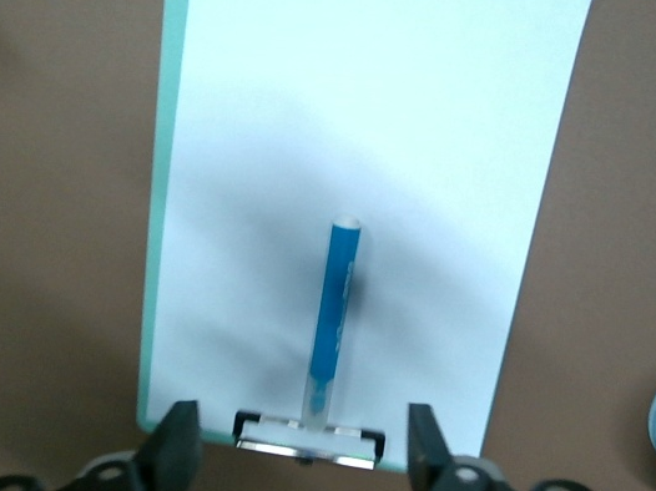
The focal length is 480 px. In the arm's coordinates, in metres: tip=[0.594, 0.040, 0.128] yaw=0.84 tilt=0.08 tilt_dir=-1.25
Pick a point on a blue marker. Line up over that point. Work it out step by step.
Blue marker: pixel (333, 310)
Spot straight below the gripper: (325, 316)
Offset right in the picture ≈ 0.005 m
Offset up in the picture ≈ 0.003 m
Picture right, in the arm's axes = (cos(yaw), sin(yaw)) = (cos(0.84), sin(0.84)) = (0.667, 0.745)
Picture up, in the arm's axes = (-sin(yaw), cos(yaw)) = (-0.745, 0.667)
Move = offset right × picture right + offset up × picture up = 0.005 × (0.667, 0.745) + 0.003 × (-0.745, 0.667) = (0.001, 0.006) m
New position = tip + move = (0.594, 0.040) + (0.001, 0.006) = (0.595, 0.046) m
Distance to move = √(0.001² + 0.006²) = 0.006 m
Already lined up (within 0.02 m)? 0.006 < 0.02, so yes
